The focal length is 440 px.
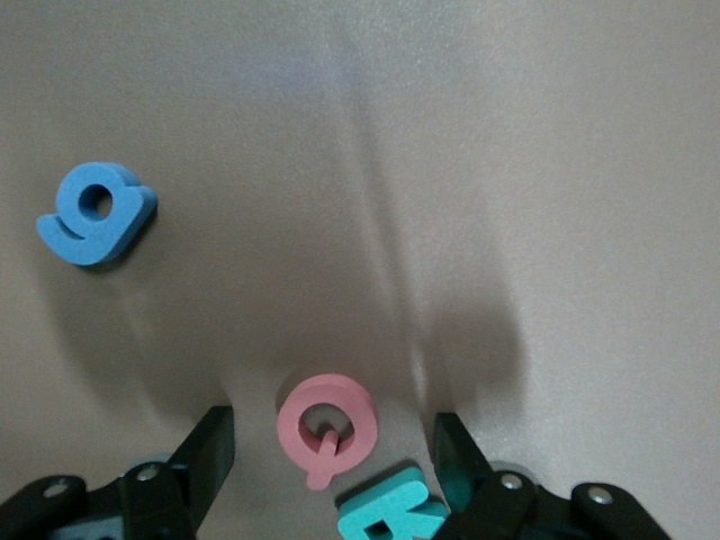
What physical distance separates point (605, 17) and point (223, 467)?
0.595ft

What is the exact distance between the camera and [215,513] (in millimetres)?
154

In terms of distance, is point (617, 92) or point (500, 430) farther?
point (500, 430)

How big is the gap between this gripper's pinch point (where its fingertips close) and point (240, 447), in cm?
3.6

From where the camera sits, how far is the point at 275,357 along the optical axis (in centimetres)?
14.3

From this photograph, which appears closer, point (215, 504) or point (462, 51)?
point (462, 51)

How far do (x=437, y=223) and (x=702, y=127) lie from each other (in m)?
0.080

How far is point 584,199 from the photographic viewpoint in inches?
5.11

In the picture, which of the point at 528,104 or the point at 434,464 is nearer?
the point at 528,104

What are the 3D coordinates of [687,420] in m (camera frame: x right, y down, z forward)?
(0.106, 0.047, 0.141)

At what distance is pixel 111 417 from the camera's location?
0.488 ft

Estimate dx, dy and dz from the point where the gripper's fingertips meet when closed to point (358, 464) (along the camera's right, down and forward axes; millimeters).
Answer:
(9, 2, -16)

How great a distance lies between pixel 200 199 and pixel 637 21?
0.446 feet

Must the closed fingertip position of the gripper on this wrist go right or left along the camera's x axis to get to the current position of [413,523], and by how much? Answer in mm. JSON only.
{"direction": "right", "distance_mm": 27}

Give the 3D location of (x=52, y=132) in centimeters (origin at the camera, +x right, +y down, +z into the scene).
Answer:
(-9.6, -4.4, 13.3)

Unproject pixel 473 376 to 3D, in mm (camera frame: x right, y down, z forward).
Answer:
(35, 33, 141)

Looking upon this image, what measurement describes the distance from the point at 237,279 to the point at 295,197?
3.2cm

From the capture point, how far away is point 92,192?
0.432 ft

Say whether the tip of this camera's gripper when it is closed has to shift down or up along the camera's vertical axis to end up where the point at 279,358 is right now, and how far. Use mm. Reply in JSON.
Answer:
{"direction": "up", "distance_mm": 35}

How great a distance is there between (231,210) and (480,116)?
0.080 metres

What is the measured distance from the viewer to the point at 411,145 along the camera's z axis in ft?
0.424

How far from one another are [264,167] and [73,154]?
0.060 meters

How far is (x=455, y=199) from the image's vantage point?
0.131 meters

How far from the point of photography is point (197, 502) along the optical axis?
0.408 ft

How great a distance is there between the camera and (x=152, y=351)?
144mm
